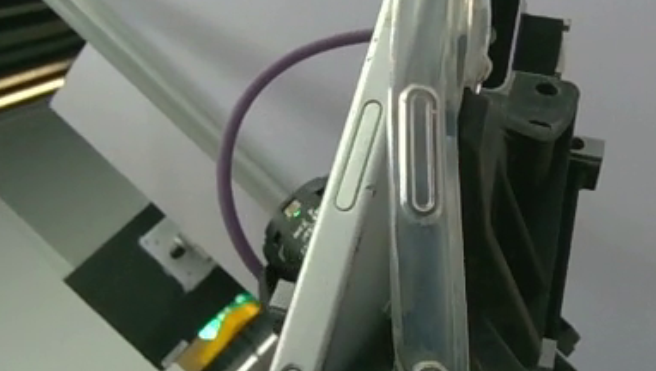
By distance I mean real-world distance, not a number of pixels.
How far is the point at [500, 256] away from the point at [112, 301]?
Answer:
approx 4.0 feet
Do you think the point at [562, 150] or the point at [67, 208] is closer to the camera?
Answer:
the point at [562, 150]
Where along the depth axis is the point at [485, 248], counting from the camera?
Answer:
The camera is 0.5 feet from the point at [485, 248].
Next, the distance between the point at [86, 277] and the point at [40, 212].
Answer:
6.6 feet or so.
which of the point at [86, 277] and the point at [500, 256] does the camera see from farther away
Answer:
The point at [86, 277], by depth.
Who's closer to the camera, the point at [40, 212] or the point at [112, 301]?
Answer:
It's the point at [112, 301].
